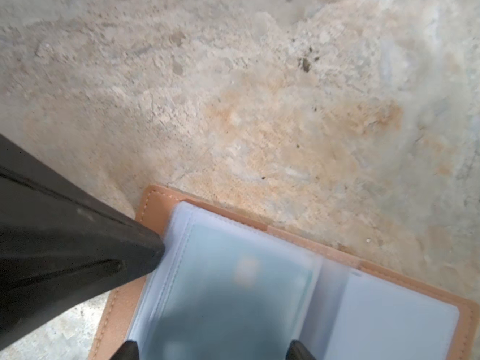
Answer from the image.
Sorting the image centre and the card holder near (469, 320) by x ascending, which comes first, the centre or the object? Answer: The centre
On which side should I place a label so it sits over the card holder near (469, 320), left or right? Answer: Right
